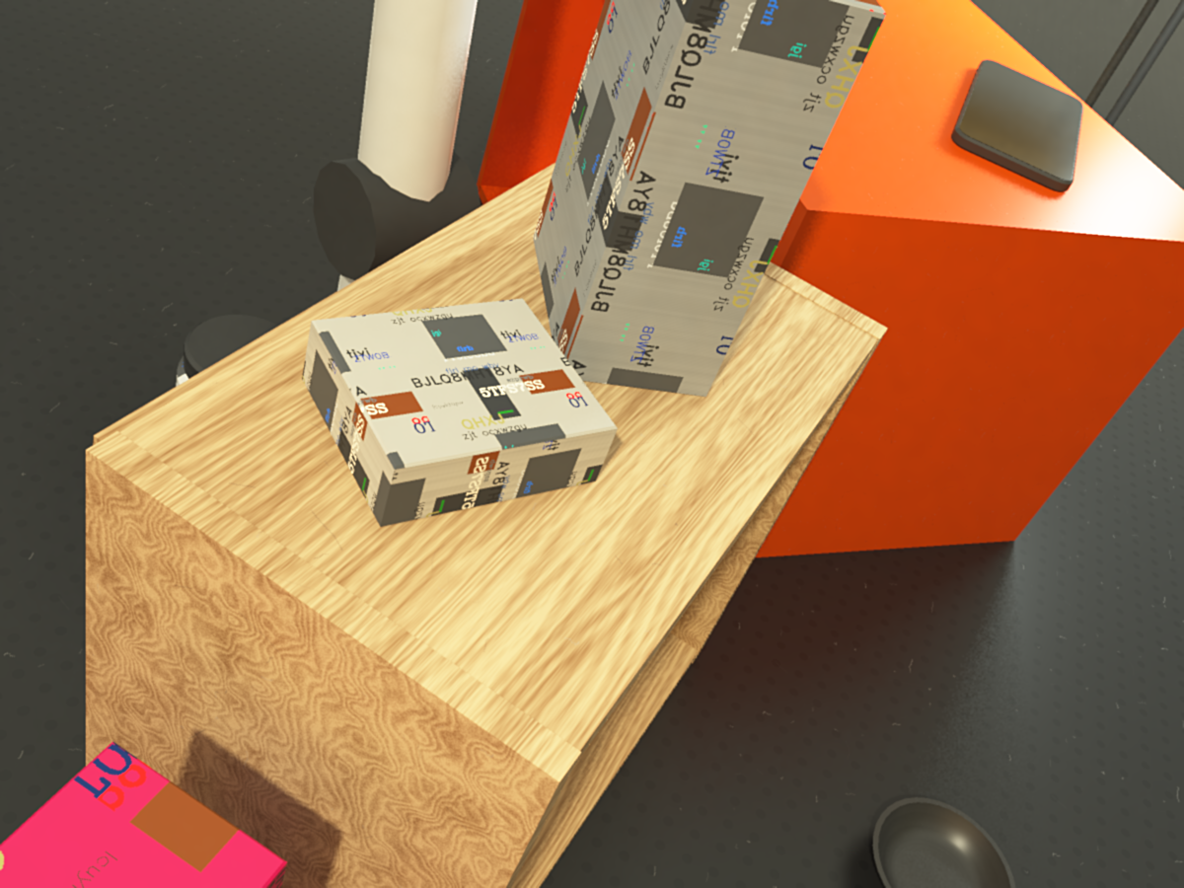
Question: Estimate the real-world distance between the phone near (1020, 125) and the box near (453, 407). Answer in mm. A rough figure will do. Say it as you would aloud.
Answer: four hundred ninety-eight millimetres

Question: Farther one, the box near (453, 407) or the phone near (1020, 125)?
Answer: the phone

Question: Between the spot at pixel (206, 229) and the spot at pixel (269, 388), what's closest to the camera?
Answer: the spot at pixel (269, 388)

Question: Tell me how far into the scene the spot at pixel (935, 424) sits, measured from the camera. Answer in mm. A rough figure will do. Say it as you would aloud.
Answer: seven hundred thirty-two millimetres

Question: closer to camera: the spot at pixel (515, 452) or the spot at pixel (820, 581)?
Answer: the spot at pixel (515, 452)

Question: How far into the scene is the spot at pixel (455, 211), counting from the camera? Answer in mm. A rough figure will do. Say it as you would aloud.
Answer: six hundred eighty millimetres

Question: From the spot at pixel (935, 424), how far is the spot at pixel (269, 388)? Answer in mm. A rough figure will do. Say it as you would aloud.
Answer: four hundred seventy-two millimetres

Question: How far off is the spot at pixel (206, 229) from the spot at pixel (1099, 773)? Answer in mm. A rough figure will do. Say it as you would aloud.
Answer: seven hundred twenty-four millimetres

